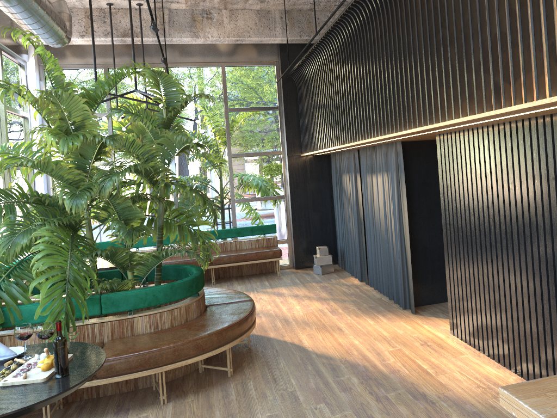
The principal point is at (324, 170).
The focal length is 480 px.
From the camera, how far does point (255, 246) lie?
8543 mm

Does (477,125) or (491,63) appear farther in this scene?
(477,125)

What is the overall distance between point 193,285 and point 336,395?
1662 millimetres

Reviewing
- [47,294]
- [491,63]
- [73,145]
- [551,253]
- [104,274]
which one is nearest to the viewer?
[491,63]

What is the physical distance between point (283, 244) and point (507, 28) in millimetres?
6551

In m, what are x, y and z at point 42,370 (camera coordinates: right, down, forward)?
(-1.54, 1.09, 2.64)

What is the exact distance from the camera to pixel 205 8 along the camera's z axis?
25.3 feet

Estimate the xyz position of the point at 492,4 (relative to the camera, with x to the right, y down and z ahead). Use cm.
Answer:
(107, -105, 307)

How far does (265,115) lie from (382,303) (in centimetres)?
420

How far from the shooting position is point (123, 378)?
3.64 meters

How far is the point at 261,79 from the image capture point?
880 cm

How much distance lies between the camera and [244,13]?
7.86 meters

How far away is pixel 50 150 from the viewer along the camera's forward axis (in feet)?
15.4

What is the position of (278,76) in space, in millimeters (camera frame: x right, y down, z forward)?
(-839, -1713, 8819)

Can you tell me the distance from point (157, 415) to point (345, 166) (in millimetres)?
4791

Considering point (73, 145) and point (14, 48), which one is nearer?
point (73, 145)

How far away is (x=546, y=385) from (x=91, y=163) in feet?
14.1

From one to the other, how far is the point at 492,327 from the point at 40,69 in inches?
302

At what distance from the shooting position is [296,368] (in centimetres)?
434

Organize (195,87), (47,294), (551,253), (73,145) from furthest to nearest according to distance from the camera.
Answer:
(195,87), (73,145), (47,294), (551,253)

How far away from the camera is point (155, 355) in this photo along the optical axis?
3.73m

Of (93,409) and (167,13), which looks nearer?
(93,409)

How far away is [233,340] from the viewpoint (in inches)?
167
